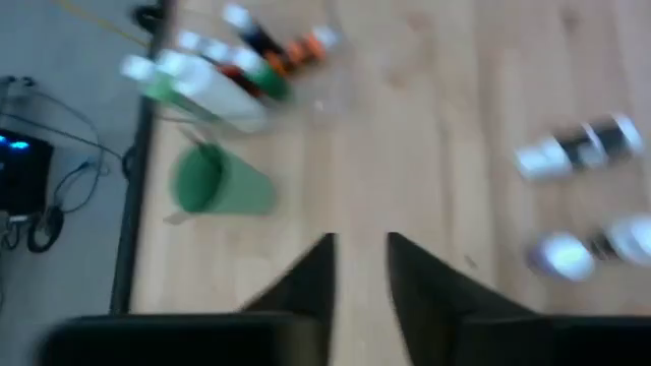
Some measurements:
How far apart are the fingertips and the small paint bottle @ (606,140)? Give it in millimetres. 332 millimetres
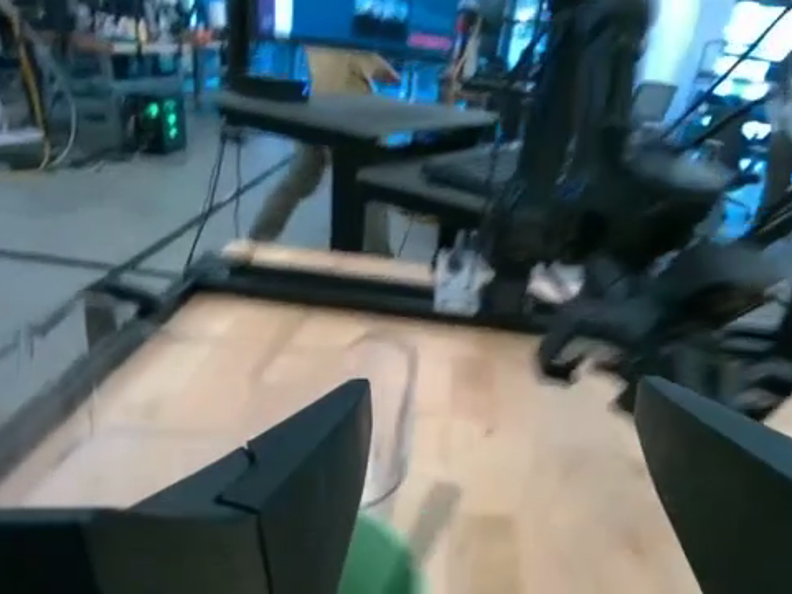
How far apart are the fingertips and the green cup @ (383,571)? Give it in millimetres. 133 millimetres
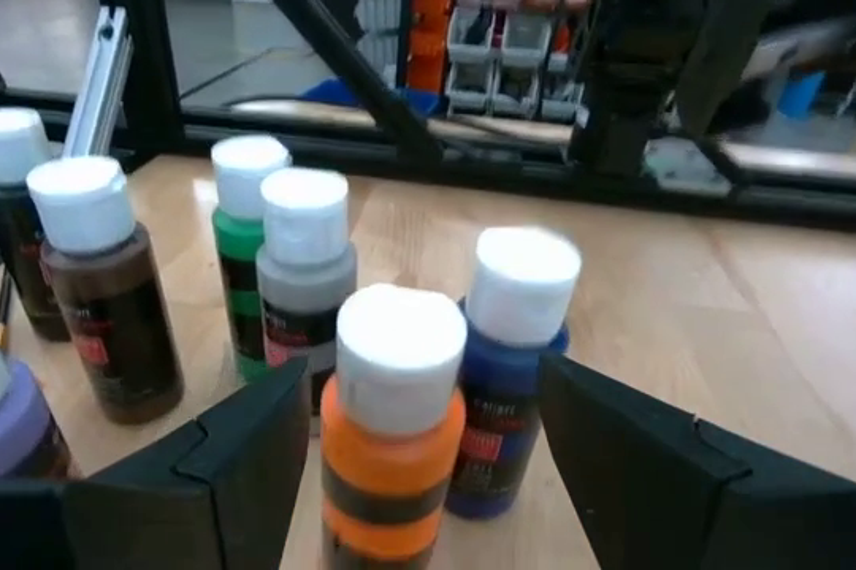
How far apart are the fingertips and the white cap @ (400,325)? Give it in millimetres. 13 millimetres
